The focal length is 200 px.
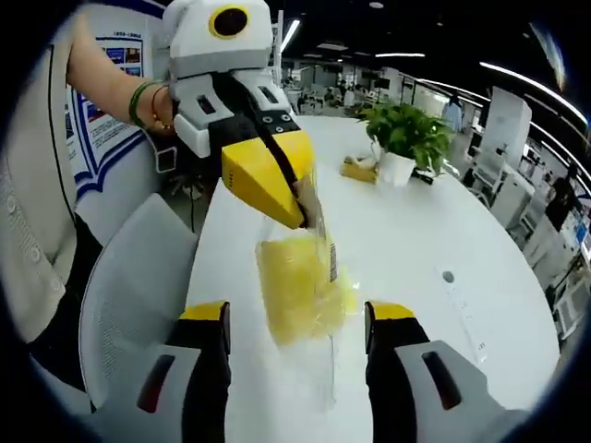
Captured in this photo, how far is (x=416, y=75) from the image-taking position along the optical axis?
373.2 centimetres

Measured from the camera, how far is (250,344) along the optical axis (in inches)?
10.60

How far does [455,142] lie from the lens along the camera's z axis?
346.3 cm

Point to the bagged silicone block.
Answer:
(297,286)

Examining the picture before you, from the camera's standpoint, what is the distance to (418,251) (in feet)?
1.42

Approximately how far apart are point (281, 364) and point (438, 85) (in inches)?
265.80

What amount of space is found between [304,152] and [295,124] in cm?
2.2

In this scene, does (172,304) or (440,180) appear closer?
(172,304)

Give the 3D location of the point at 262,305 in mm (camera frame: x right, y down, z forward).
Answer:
(-63, 160, 330)

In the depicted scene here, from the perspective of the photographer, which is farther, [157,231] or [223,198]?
[223,198]

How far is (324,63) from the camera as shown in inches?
170.95

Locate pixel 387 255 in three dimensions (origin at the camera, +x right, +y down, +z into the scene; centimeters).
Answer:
(21.6, 8.9, 42.4)

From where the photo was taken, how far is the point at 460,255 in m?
0.41

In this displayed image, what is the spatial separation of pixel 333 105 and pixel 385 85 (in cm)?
175.2

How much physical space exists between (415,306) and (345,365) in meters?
0.19

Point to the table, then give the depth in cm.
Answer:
(397, 231), 48.9 cm

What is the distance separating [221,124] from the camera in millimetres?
86

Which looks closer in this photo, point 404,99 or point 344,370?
point 344,370

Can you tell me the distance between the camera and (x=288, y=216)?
8.2cm
